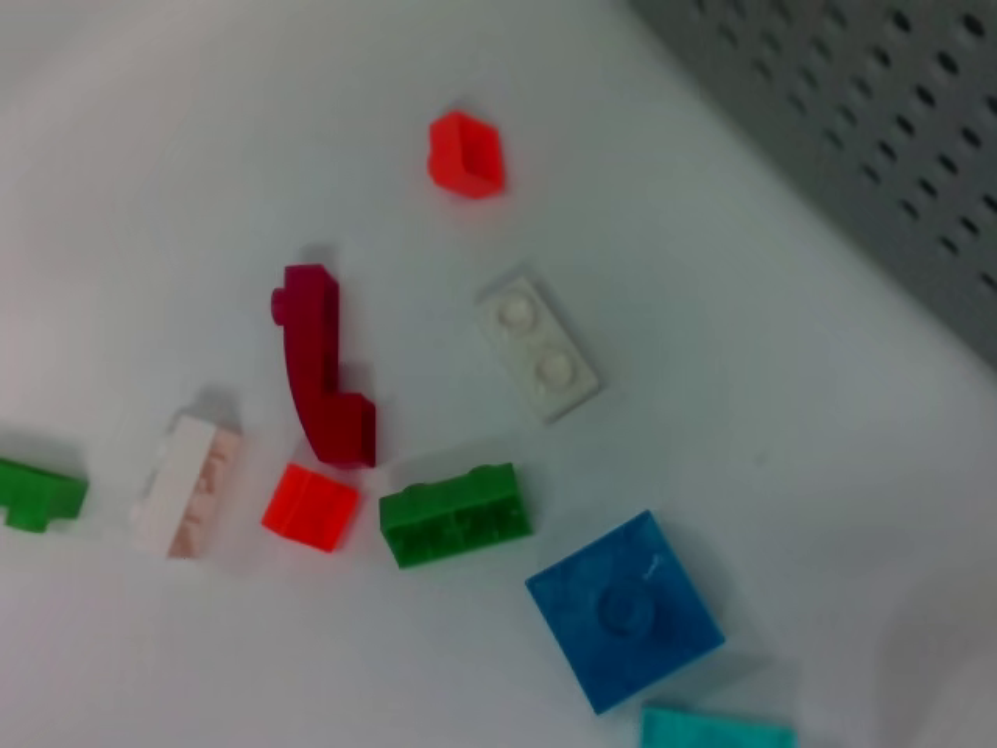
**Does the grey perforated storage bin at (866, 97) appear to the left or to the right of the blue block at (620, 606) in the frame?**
Right.

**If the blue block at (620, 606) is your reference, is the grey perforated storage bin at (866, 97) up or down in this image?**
Up.

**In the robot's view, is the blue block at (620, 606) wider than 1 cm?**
Yes.

